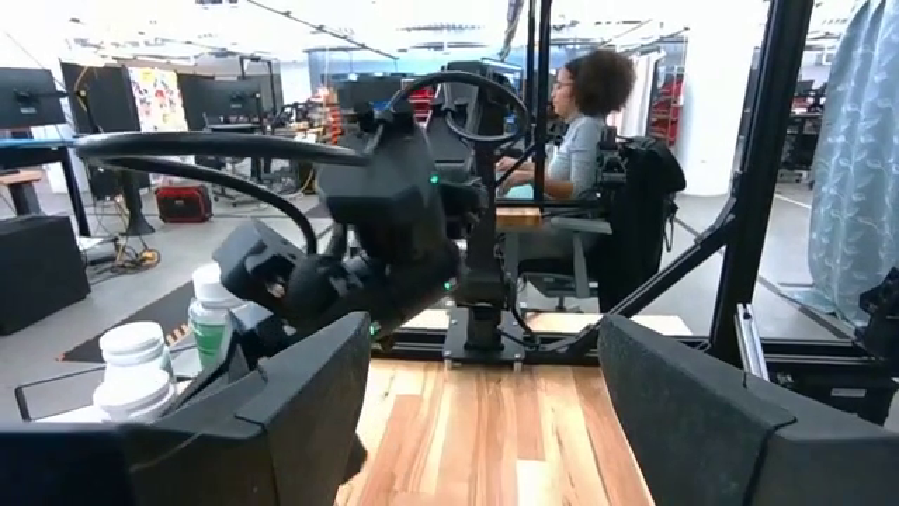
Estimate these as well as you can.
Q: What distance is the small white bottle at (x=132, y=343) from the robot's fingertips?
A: Estimated at 269 mm.
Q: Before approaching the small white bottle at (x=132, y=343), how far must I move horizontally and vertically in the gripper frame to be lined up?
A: You'd move 208 mm to the left and 90 mm down.
